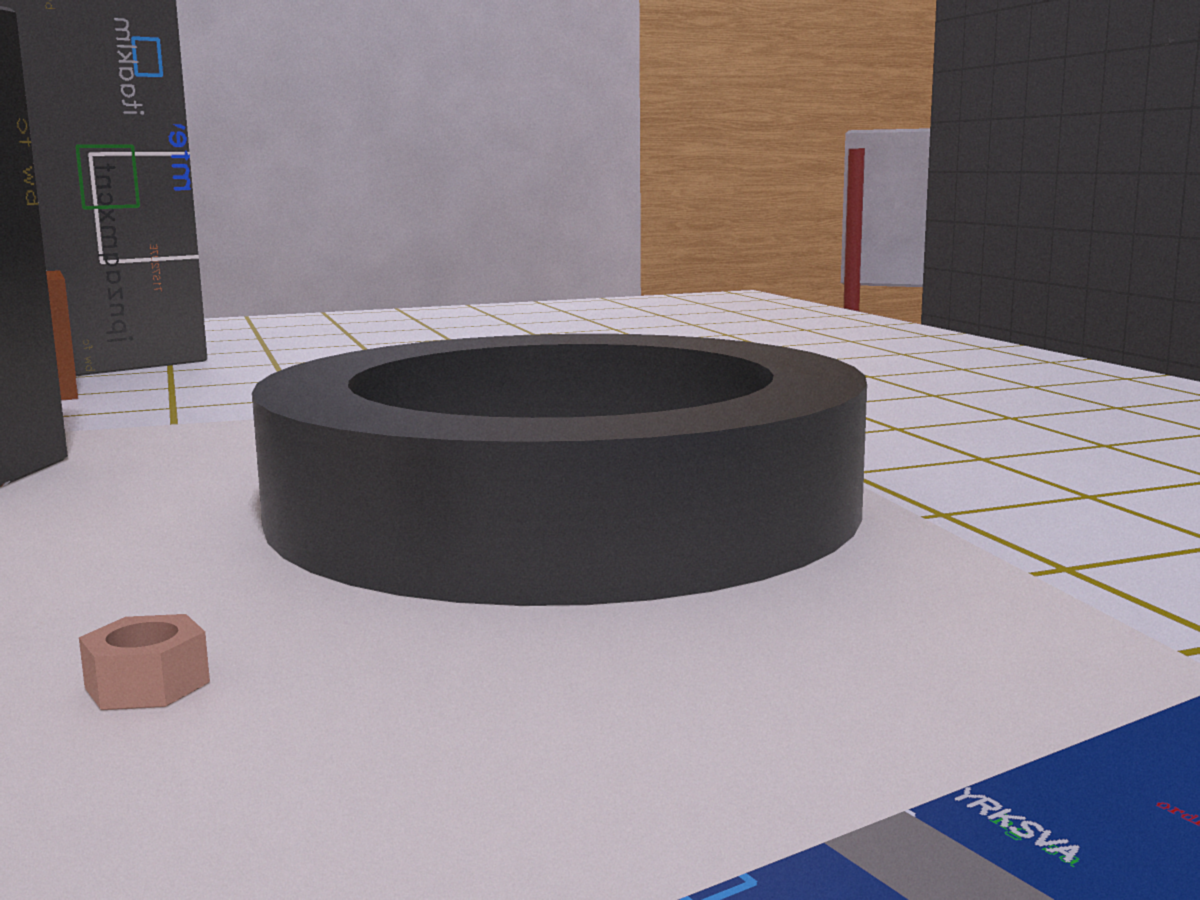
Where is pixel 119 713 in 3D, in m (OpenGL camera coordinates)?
(-0.056, -0.031, -0.141)

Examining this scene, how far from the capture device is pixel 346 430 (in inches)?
6.96

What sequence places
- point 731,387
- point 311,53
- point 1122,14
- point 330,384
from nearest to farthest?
1. point 330,384
2. point 731,387
3. point 1122,14
4. point 311,53

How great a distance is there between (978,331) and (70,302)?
42.6cm

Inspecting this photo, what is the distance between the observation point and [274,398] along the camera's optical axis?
201mm

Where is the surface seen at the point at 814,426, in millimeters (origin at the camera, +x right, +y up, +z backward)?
(33, 4, -185)

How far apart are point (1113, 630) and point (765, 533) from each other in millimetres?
49

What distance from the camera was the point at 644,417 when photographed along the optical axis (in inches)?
7.19

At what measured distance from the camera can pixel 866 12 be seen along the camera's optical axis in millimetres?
3095

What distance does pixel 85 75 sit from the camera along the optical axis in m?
0.368

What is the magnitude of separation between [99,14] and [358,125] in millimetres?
342

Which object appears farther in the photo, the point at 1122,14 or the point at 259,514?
the point at 1122,14

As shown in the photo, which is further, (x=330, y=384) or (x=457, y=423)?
(x=330, y=384)

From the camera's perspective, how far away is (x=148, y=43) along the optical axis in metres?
0.378

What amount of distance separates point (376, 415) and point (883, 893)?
4.87 inches

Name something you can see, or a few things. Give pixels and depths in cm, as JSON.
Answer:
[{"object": "nut", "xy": [145, 666], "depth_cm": 14.1}]

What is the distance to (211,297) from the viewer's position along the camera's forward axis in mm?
698

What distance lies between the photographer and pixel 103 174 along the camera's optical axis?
376mm
